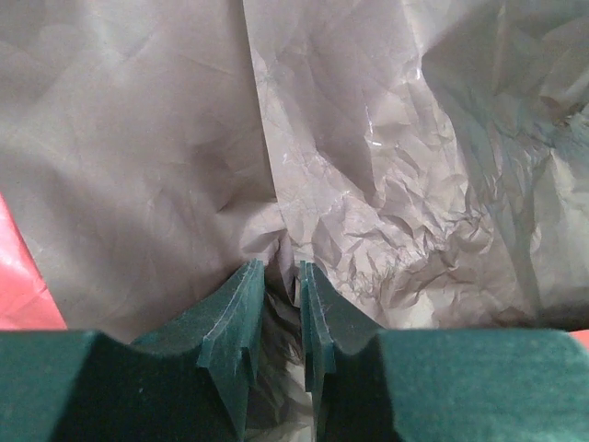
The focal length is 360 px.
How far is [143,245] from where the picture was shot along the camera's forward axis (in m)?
0.13

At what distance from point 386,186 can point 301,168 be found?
40mm

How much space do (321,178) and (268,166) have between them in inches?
0.93

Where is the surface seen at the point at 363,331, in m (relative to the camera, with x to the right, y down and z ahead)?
(0.014, 0.023, 0.077)

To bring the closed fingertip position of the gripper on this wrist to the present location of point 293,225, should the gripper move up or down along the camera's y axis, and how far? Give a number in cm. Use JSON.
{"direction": "up", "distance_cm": 1.9}

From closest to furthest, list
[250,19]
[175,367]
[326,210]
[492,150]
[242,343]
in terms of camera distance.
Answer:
[175,367], [242,343], [250,19], [326,210], [492,150]

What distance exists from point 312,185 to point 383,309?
6.4 centimetres

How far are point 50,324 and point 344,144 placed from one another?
0.13 m

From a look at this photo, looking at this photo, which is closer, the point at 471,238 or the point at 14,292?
the point at 14,292

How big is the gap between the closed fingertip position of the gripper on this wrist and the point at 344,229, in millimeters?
32

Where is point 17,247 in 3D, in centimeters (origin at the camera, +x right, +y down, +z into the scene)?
(-9.1, 0.7, 11.6)

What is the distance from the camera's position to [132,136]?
0.12 meters

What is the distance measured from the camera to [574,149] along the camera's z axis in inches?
7.80

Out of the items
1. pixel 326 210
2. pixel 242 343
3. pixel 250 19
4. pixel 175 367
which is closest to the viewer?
pixel 175 367

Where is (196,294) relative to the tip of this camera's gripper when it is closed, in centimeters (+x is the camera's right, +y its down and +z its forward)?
(-3.2, 0.7, -1.2)

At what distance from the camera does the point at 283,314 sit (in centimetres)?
14.6

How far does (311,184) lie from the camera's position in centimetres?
14.8

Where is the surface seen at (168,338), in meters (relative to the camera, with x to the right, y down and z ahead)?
(-0.026, 0.022, 0.071)

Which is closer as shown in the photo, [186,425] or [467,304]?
[186,425]

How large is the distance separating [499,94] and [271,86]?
0.380 ft

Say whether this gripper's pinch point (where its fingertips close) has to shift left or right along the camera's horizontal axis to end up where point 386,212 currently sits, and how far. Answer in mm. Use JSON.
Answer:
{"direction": "right", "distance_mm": 46}

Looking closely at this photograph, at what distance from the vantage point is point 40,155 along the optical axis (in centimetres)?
11.4

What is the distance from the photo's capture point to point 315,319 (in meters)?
0.09

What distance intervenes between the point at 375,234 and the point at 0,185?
0.14 m

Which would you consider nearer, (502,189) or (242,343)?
(242,343)

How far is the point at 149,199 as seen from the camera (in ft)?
0.42

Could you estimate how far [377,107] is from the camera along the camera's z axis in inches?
5.92
